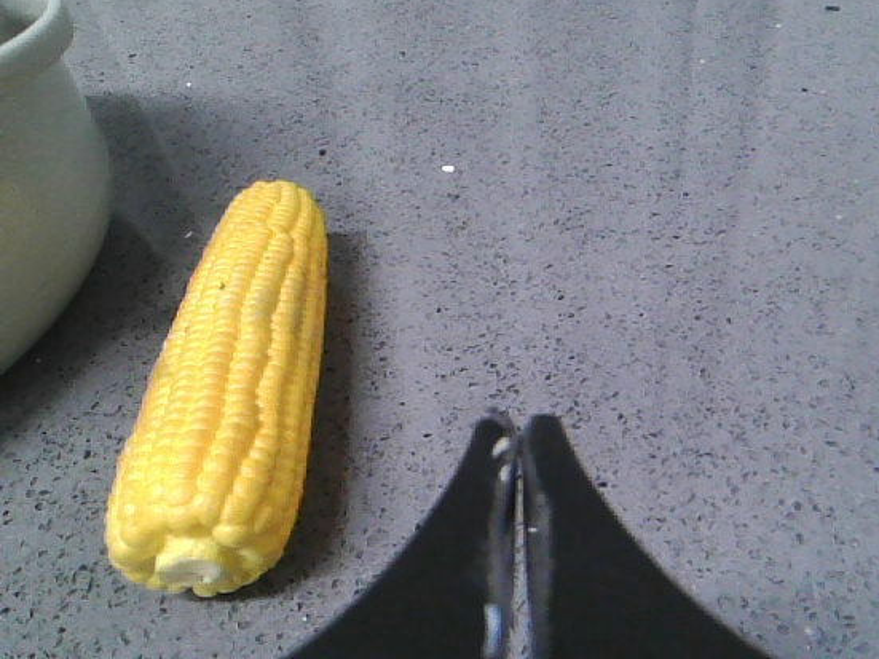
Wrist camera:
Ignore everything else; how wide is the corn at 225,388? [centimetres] Just about 4.8 centimetres.
